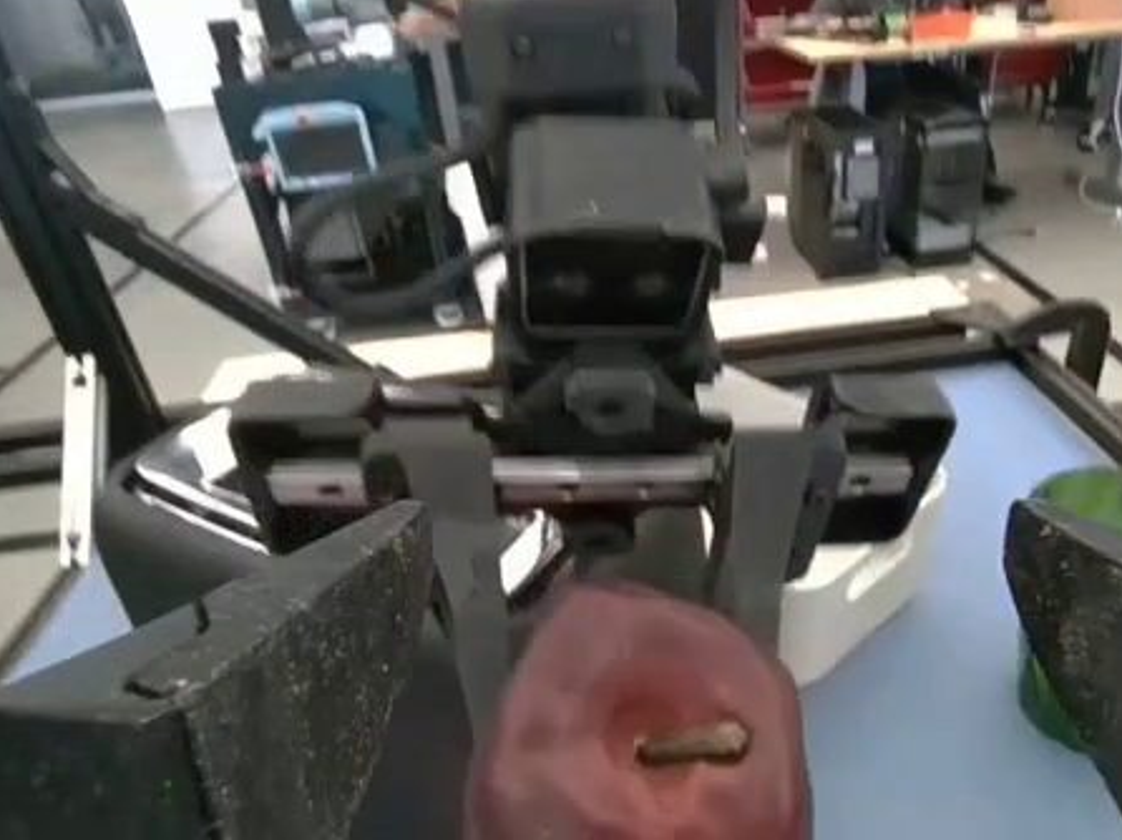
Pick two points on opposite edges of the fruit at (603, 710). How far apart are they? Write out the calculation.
Actual size ≈ 5.0 cm
Edges: (499, 710), (798, 710)
Size in the image = 798 − 499 = 299 px
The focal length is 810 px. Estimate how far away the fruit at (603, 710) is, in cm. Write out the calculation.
Depth = focal length × actual size ÷ size in the image = 810 × 5.0 ÷ 299 = 13.5 cm
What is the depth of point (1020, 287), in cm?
265.4
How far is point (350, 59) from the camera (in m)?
2.41
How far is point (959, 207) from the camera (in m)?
2.89
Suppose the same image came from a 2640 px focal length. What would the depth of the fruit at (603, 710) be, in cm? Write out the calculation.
Depth = focal length × actual size ÷ size in the image = 2640 × 5.0 ÷ 299 = 44.1 cm
